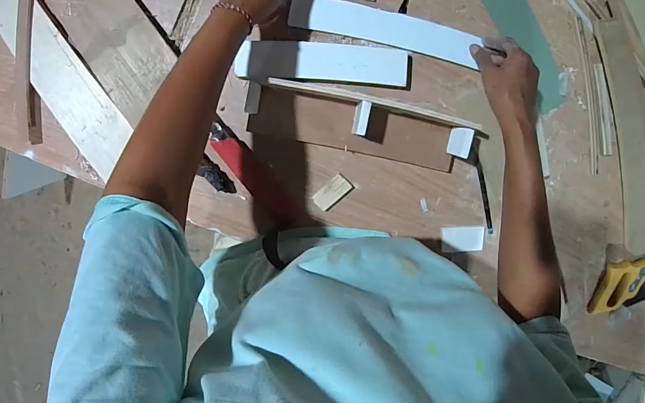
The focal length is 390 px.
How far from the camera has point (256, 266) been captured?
43.9cm

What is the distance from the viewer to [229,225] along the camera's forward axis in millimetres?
488

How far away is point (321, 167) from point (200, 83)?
0.690ft

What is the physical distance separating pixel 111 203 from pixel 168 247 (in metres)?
0.053

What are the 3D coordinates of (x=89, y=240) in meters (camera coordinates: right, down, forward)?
(-0.157, 0.024, 0.228)

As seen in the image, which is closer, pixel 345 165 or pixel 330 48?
pixel 330 48

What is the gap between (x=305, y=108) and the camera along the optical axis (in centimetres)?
44.3

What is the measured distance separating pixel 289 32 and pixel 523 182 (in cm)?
31.4

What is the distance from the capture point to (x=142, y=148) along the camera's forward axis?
0.274 m

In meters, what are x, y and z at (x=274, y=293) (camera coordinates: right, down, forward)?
(-0.034, 0.067, 0.275)

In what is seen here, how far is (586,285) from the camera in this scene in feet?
1.766

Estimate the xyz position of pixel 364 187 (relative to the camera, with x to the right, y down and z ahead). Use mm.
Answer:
(53, -18, 489)

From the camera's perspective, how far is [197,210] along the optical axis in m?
0.486

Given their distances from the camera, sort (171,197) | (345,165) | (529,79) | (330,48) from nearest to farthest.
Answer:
(171,197), (529,79), (330,48), (345,165)

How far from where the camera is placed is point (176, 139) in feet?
0.942

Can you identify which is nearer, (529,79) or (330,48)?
(529,79)

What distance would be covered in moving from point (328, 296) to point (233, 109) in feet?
0.943

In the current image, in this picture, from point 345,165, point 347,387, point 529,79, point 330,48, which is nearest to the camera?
point 347,387

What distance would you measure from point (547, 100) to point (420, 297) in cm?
36.4

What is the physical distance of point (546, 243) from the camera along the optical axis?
1.114 ft

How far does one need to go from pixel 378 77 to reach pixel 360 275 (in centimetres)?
24.2

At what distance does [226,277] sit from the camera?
0.433 metres

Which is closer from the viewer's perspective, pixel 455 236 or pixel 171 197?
pixel 171 197
